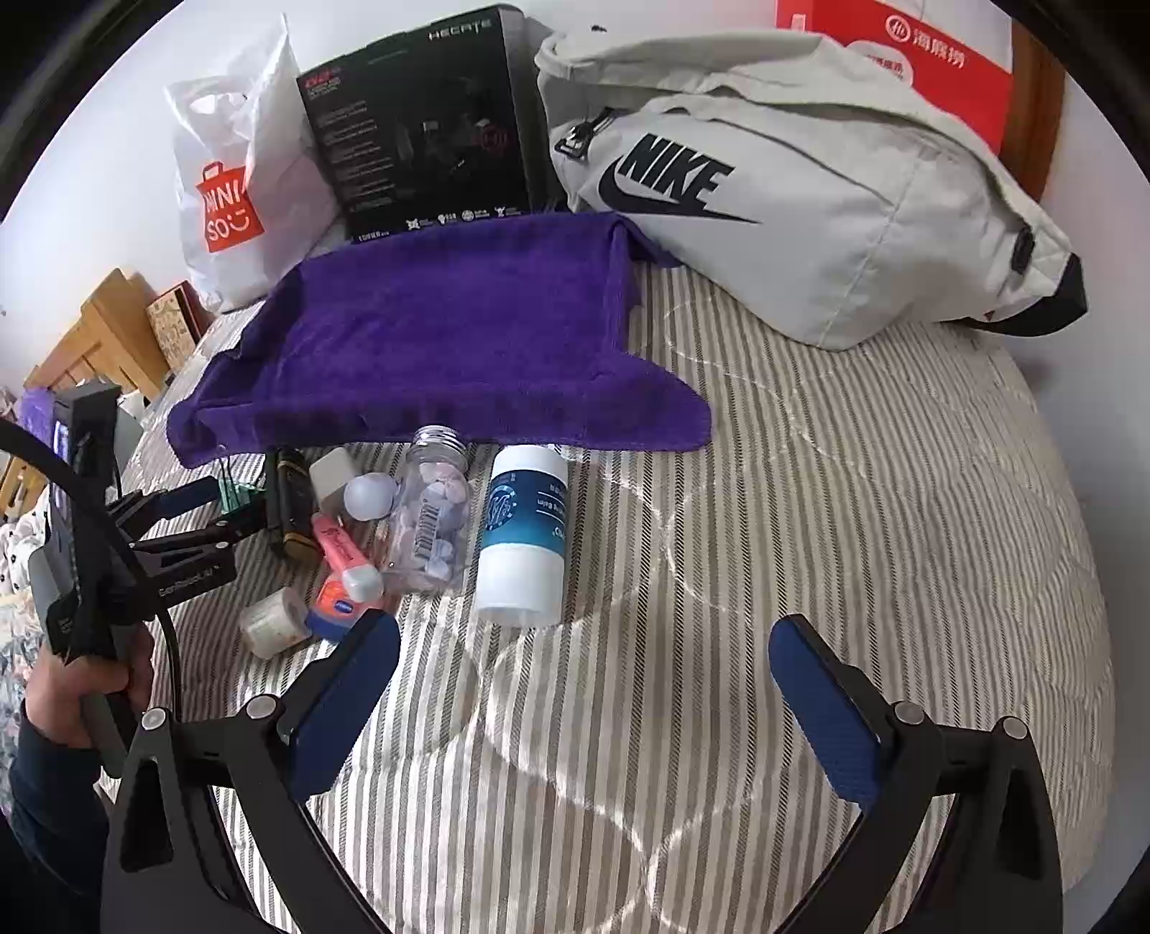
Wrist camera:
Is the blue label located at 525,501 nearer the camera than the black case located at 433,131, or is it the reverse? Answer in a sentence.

The blue label is nearer the lens.

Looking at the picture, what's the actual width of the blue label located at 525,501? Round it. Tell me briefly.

The blue label located at 525,501: about 3 cm.

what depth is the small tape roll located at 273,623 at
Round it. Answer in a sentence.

The small tape roll located at 273,623 sits about 17 cm away.

